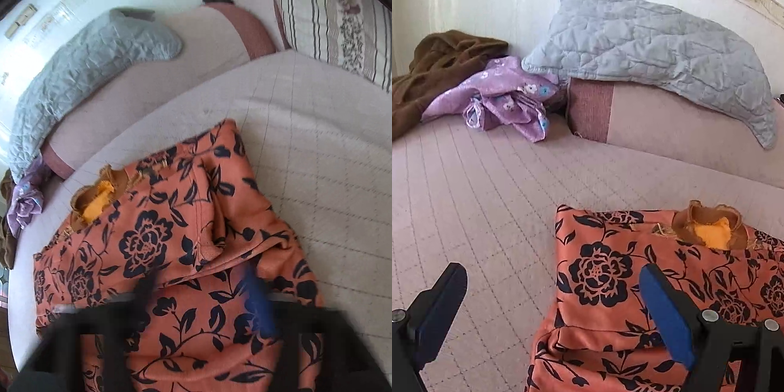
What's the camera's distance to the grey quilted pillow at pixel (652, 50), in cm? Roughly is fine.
Approximately 42 centimeters

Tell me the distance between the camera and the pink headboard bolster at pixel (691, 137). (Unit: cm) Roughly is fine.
Approximately 54 centimeters

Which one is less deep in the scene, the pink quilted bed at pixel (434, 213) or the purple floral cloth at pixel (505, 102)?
The pink quilted bed

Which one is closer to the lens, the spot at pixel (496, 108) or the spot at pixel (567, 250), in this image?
The spot at pixel (567, 250)

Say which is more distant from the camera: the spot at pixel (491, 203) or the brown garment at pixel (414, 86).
The brown garment at pixel (414, 86)

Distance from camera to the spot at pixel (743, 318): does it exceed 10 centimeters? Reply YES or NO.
YES

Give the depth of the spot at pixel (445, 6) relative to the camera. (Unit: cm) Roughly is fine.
Approximately 58 centimeters

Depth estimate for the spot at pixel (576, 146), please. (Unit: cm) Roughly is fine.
Approximately 50 centimeters

